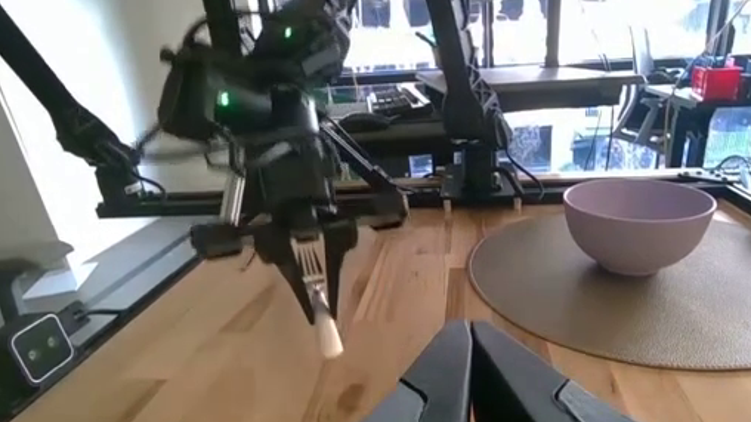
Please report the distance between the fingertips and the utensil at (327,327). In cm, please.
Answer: 29.5 centimeters.
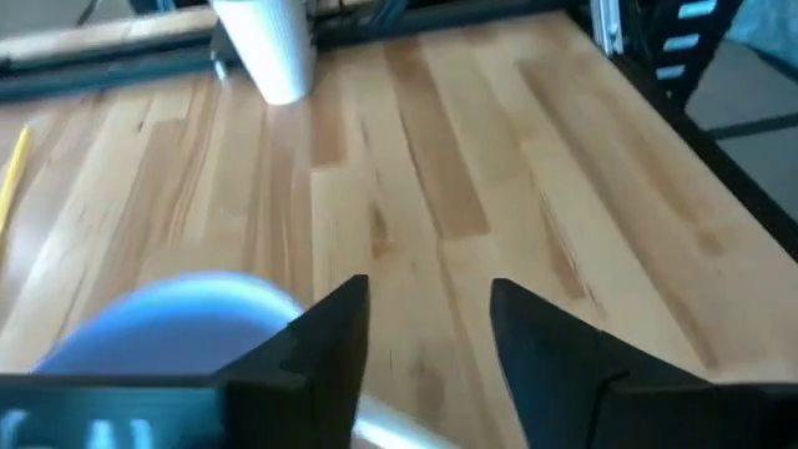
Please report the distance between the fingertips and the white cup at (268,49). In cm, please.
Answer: 36.1 centimeters.
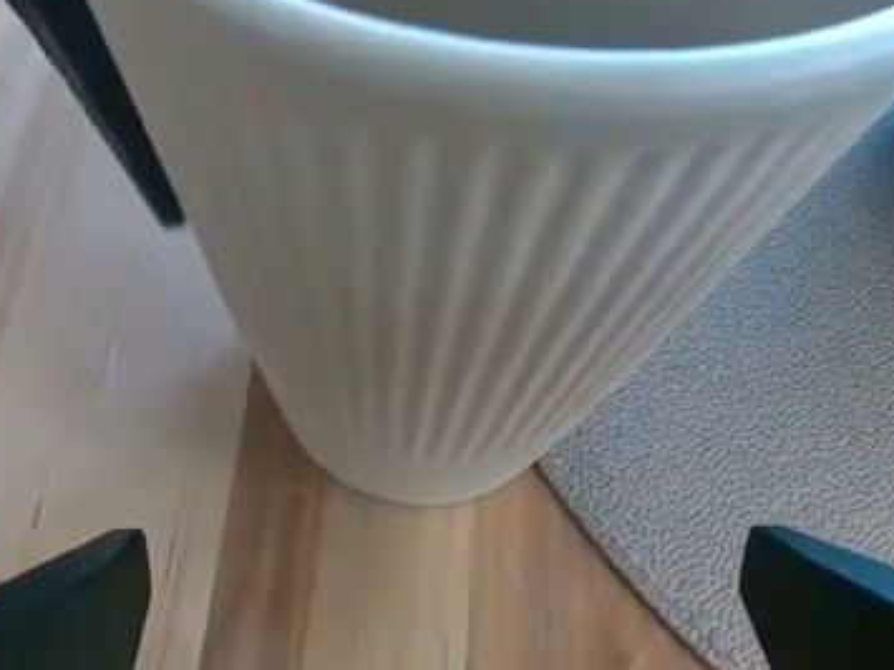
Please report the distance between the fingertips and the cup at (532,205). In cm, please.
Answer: 6.1 centimeters.
